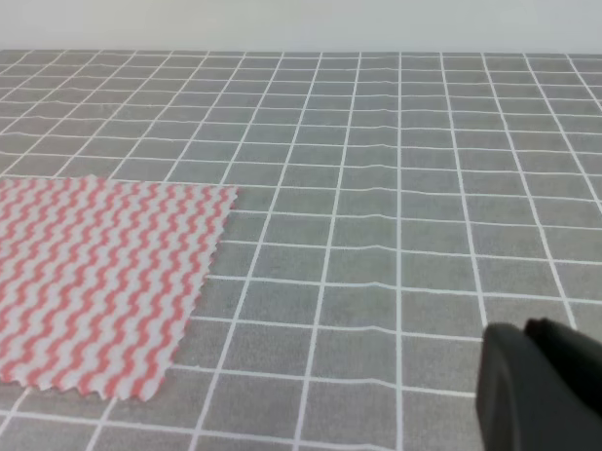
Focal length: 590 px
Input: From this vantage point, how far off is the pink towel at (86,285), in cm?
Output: 36.9 cm
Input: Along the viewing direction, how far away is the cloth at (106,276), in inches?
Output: 14.8 in
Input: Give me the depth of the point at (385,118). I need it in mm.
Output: 568 mm
